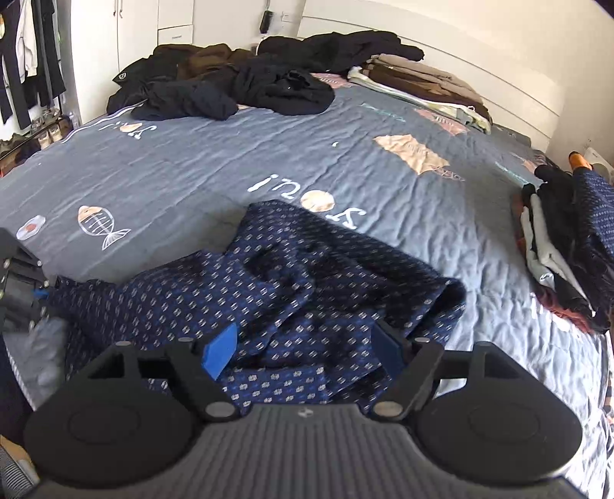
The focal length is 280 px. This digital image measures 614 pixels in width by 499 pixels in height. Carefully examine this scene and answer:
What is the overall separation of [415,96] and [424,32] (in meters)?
0.555

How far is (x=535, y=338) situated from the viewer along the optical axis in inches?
13.73

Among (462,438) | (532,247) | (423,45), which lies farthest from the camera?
(423,45)

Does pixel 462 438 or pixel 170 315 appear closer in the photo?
pixel 462 438

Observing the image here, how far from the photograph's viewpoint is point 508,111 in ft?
3.826

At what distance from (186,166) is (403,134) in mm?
654

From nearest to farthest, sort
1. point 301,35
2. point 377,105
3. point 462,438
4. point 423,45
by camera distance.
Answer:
point 462,438
point 377,105
point 423,45
point 301,35

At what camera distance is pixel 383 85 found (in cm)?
111.9

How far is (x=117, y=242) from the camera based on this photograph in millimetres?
371

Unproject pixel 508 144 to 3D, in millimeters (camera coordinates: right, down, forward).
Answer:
(1007, -560, 1057)

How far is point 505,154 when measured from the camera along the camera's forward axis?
0.941m

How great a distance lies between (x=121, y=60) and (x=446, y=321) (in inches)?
95.97

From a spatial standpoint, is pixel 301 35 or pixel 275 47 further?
pixel 301 35

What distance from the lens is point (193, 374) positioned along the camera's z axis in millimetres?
74

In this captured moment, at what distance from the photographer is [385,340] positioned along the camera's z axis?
115mm

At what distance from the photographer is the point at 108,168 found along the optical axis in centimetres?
48.8

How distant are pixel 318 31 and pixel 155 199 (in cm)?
167.7

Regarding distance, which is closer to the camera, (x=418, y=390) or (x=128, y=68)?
(x=418, y=390)

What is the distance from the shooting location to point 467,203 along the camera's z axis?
1.916 feet

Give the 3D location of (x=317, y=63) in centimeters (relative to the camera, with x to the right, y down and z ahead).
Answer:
(6.8, -95.4, 116.7)

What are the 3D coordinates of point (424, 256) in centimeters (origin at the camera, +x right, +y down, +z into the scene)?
(19.8, -0.5, 44.2)

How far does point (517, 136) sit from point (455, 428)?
5.869ft

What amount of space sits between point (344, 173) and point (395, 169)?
0.144 metres
